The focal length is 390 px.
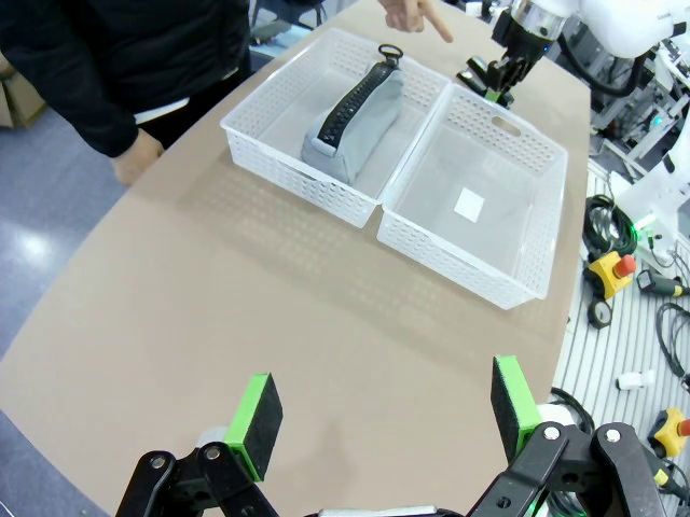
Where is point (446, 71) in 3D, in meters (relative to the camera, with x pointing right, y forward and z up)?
(0.196, 0.683, 0.376)

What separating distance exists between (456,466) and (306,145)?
412 mm

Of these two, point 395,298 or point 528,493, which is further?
point 395,298

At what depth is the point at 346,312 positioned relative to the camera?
0.435 metres

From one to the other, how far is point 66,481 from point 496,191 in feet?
4.918

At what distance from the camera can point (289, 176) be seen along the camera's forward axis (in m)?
0.456

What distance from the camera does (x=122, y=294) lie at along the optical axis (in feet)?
1.290

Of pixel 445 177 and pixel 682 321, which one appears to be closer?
pixel 445 177

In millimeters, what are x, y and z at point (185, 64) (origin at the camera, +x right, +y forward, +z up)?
(-264, 547, 329)

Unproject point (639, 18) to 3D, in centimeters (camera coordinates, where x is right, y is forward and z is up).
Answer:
(39.5, 33.8, 33.1)

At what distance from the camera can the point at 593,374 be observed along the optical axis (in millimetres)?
615

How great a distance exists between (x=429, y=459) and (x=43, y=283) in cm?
153.5

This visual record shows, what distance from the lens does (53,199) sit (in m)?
1.367

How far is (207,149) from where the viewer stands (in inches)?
19.62

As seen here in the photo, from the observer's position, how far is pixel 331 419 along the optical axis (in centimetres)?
38.1

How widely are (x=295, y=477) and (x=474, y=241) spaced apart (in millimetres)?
369

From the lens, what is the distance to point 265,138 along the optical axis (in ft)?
1.705

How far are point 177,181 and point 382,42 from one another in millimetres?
493

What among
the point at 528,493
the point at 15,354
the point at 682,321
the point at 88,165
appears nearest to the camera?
the point at 528,493

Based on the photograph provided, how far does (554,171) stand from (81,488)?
2.464ft

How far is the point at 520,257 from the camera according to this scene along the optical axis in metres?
0.513

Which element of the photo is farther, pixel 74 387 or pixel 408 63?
pixel 408 63

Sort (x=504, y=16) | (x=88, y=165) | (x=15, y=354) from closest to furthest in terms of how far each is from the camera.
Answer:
(x=15, y=354) < (x=504, y=16) < (x=88, y=165)
